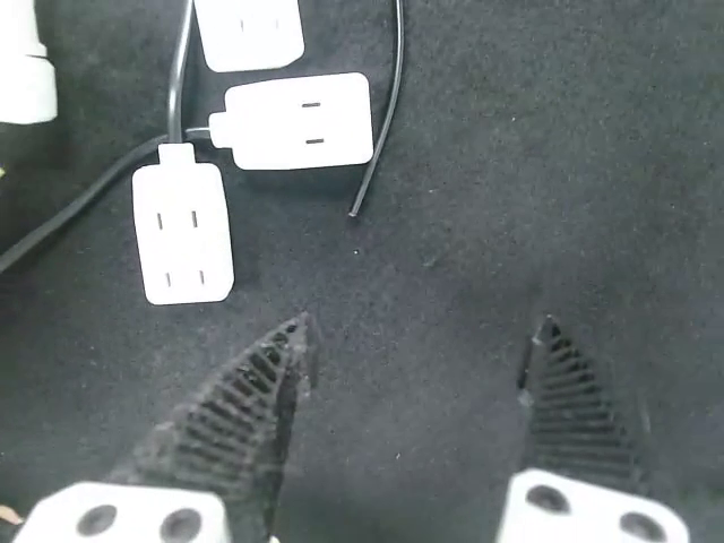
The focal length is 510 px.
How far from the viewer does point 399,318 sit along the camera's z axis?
0.711 feet

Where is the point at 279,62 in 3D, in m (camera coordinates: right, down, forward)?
(-0.026, -0.068, 0.174)

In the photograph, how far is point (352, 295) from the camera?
0.21 m

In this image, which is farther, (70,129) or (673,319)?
(673,319)

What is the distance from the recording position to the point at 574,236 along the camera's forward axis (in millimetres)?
217

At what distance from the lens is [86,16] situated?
0.18m

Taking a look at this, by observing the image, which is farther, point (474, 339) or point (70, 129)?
point (474, 339)

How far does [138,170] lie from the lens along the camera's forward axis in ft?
0.62

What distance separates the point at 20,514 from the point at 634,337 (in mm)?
278

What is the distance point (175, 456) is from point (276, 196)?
0.13 meters

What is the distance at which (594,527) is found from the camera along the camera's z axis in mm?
70

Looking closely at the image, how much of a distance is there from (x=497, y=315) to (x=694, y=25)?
0.14 m

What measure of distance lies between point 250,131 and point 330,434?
5.23 inches

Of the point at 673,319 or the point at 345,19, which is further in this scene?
the point at 673,319

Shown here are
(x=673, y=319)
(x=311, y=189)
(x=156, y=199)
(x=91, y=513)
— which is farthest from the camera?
(x=673, y=319)

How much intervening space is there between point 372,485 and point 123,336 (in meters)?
0.13

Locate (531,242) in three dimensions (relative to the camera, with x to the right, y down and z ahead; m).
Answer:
(0.074, -0.009, 0.216)

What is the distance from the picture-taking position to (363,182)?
7.78 inches

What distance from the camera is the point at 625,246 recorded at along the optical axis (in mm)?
221

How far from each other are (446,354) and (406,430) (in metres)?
0.04

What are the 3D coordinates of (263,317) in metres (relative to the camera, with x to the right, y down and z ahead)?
(-0.038, 0.022, 0.210)

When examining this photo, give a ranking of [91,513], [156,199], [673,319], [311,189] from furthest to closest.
[673,319] → [311,189] → [156,199] → [91,513]

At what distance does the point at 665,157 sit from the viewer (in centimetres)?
21.4
